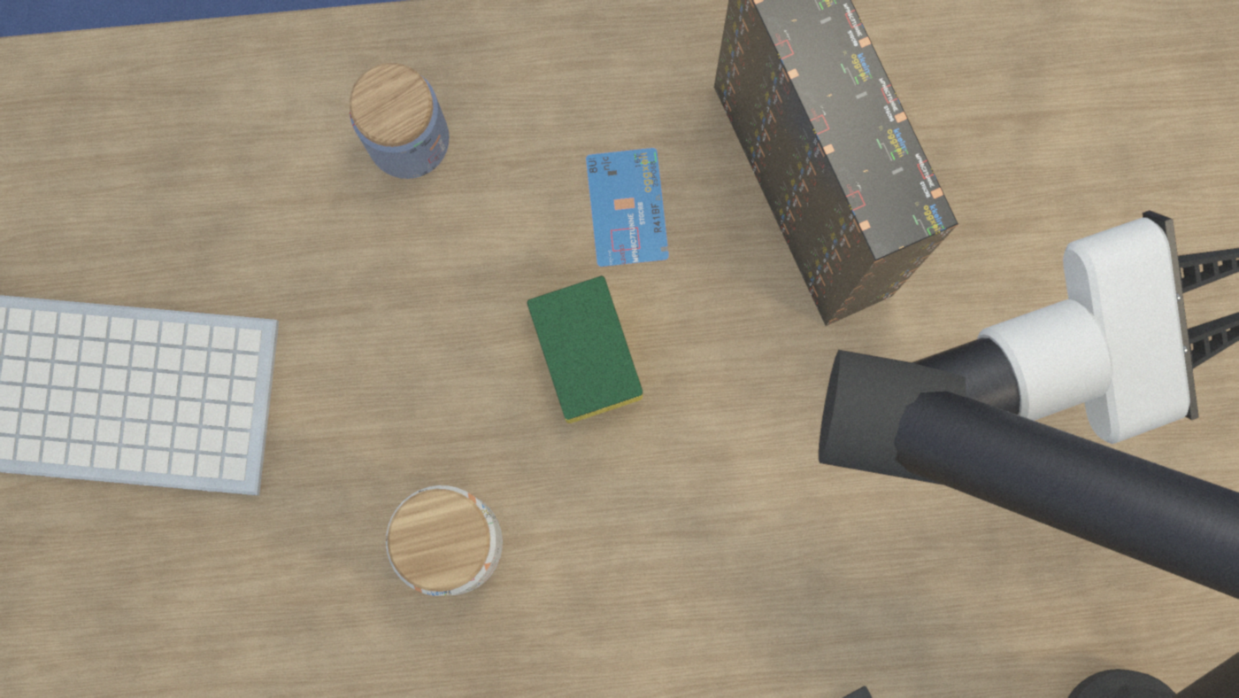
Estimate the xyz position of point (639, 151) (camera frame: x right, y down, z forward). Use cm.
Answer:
(1.5, -14.9, 142.4)

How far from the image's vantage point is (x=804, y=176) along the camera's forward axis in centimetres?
122.9

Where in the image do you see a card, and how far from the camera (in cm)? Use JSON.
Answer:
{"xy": [627, 207], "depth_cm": 141.9}

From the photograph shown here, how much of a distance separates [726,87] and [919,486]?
0.326 metres

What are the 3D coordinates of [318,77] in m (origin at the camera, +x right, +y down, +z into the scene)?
(-0.229, -0.206, 1.433)

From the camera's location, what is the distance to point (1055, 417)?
139.8 centimetres

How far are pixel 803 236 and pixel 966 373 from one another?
0.279 metres

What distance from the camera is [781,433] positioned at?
1398 mm

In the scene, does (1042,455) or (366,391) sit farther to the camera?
(366,391)

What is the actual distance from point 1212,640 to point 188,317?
0.788 m

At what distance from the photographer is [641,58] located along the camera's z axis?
1434 millimetres

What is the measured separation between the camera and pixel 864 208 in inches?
44.34

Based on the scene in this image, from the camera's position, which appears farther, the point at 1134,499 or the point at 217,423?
the point at 217,423

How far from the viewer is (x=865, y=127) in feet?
3.715

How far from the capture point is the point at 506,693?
1.375 meters

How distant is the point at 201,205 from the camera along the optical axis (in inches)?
55.96

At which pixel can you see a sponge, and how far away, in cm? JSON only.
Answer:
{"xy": [585, 349], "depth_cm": 136.7}

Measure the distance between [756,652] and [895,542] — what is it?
0.130 m

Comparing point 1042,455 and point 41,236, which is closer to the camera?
point 1042,455
